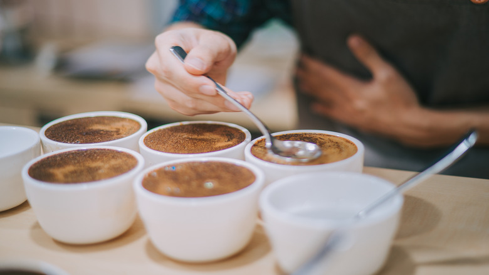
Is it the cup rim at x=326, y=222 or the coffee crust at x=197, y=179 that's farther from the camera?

The coffee crust

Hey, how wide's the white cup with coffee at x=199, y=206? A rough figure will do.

Approximately 89 mm

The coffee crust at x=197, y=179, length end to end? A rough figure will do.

Approximately 88 mm

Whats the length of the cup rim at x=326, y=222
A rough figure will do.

Approximately 101 mm

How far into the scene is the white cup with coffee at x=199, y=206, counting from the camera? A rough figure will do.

Approximately 497 mm

